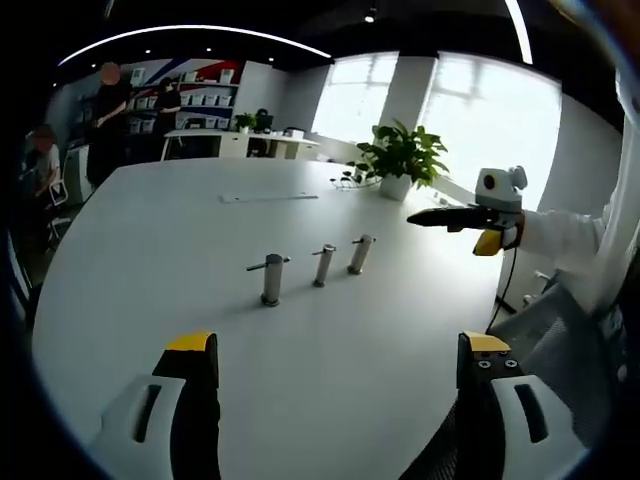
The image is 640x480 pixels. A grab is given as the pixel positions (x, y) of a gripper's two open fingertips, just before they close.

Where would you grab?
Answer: [[308, 257], [336, 277]]

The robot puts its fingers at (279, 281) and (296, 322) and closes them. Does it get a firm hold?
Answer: No

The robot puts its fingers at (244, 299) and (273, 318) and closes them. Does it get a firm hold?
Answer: No

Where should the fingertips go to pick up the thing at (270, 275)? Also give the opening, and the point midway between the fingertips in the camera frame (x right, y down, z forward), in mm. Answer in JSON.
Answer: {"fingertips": [[259, 272], [286, 286]], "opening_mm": 38, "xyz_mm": [-71, 41, 237]}

